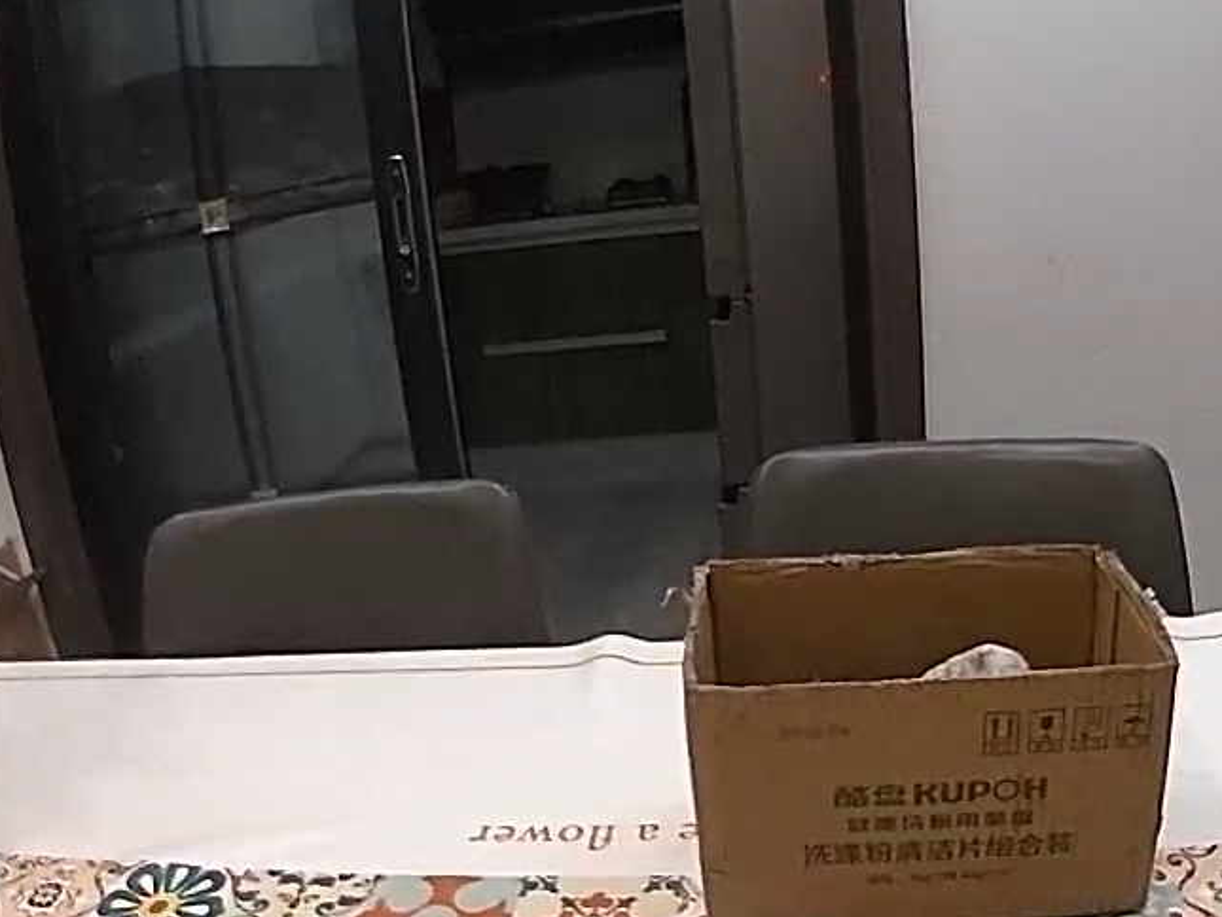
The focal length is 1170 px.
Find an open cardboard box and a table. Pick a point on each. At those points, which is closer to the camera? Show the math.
Open cardboard box: at (931, 768), depth ≈ 53.5 cm
Table: at (557, 717), depth ≈ 81.7 cm
Compare the depths: 53.5 < 81.7
Answer: open cardboard box
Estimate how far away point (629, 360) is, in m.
3.62
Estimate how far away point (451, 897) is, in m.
0.64
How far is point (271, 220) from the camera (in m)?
1.70
